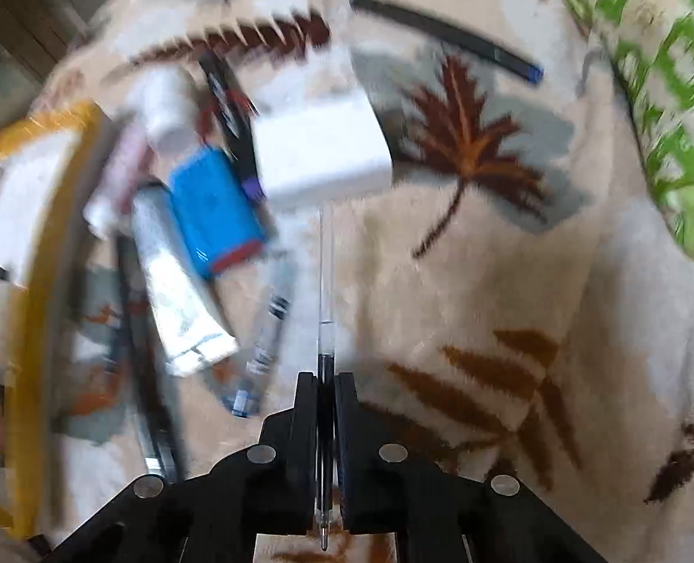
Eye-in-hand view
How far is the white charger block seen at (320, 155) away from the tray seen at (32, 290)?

About 17.0cm

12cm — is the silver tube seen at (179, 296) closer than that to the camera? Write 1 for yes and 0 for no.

0

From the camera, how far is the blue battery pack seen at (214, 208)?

About 16.0cm

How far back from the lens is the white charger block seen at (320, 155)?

About 14.6cm

